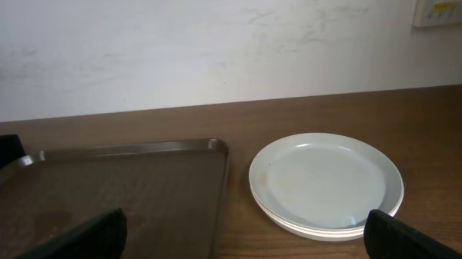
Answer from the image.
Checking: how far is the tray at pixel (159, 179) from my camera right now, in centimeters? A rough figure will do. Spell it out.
thirty-nine centimetres
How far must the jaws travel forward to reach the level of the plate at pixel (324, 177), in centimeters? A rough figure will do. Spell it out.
twenty-one centimetres
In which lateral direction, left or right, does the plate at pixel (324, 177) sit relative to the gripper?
right
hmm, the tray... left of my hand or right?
left
